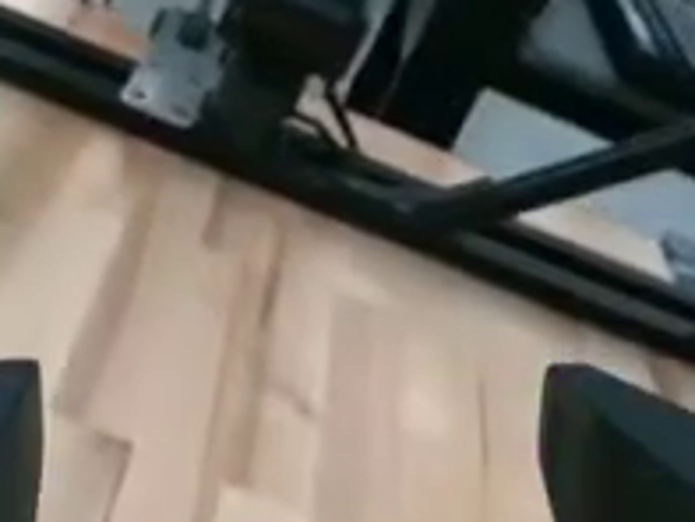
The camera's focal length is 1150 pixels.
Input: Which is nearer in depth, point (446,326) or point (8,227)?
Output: point (8,227)
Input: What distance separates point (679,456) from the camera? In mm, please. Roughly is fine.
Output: approximately 89 mm
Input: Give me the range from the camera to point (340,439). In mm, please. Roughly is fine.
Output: approximately 583 mm
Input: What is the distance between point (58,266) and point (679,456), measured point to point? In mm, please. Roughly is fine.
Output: approximately 540 mm
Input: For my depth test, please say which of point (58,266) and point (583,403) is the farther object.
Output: point (58,266)
